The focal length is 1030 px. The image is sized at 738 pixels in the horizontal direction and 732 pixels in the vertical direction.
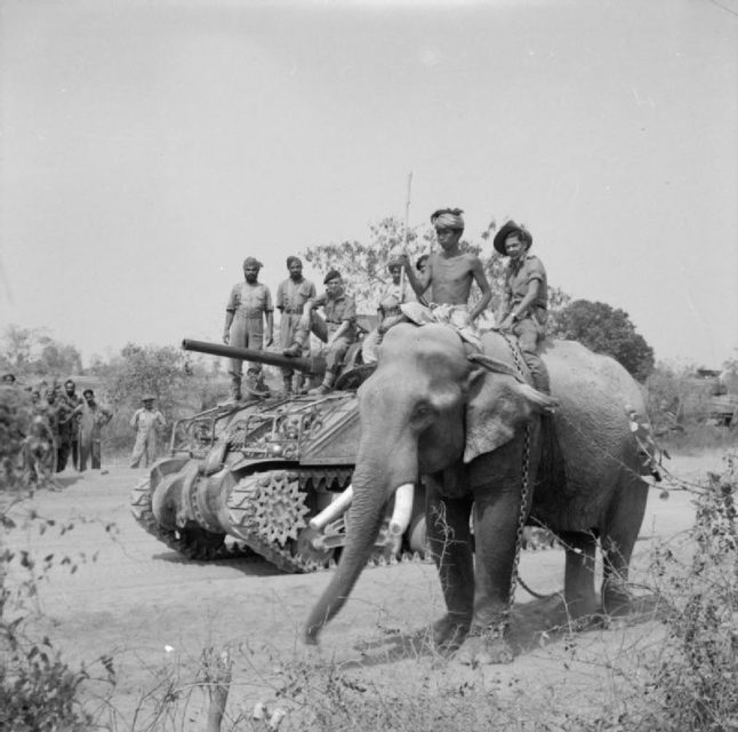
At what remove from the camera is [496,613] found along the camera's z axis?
6926 millimetres

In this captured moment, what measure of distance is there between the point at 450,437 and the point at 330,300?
22.1ft

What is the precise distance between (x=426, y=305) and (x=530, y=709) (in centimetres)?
368

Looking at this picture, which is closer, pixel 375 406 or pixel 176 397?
pixel 375 406

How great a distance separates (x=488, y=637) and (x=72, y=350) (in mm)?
24300

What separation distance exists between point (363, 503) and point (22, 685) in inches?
100

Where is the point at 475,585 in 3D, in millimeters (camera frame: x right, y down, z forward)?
(752, 1540, 7273)

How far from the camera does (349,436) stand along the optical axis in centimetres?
1148

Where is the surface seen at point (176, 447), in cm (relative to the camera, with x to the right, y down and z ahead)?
(-241, 102, 1291)

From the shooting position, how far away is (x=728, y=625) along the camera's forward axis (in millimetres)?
4938

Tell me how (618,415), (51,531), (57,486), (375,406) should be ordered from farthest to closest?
(51,531) → (618,415) → (375,406) → (57,486)

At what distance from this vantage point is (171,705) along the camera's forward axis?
5.35 meters

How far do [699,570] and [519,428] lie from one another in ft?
6.35

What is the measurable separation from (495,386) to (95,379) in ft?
130

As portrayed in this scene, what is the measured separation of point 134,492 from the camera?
1247 cm

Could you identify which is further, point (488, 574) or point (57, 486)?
point (488, 574)

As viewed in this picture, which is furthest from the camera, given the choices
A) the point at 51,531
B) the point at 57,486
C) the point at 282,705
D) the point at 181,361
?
the point at 181,361

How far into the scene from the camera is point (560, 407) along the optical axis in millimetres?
7598

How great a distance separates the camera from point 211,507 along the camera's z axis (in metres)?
11.1

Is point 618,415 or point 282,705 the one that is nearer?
point 282,705

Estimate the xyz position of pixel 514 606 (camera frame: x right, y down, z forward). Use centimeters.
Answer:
(125, 207, 888)

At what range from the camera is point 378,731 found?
4.51 m

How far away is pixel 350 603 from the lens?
28.7 feet
